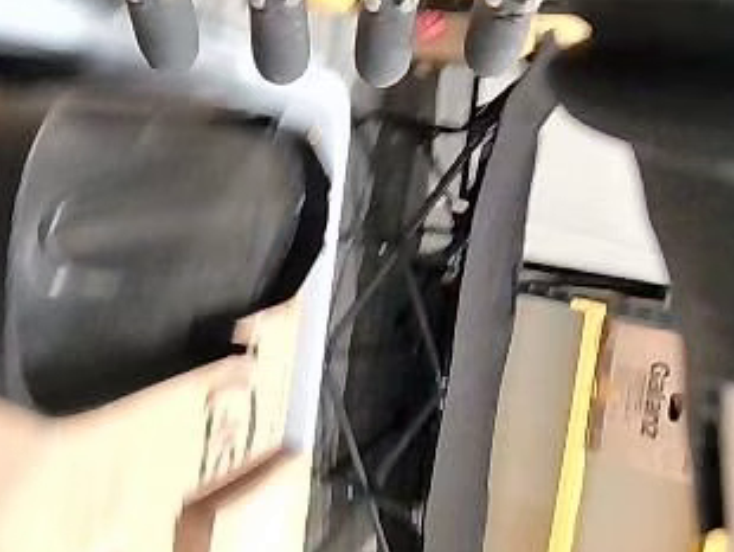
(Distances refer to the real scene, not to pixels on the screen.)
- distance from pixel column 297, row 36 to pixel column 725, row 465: 131 mm.
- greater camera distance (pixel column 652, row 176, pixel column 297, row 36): Pixel column 297, row 36.
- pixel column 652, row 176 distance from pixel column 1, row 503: 304 mm.
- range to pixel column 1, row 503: 294 mm.
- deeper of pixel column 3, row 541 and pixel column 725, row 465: Pixel column 3, row 541.
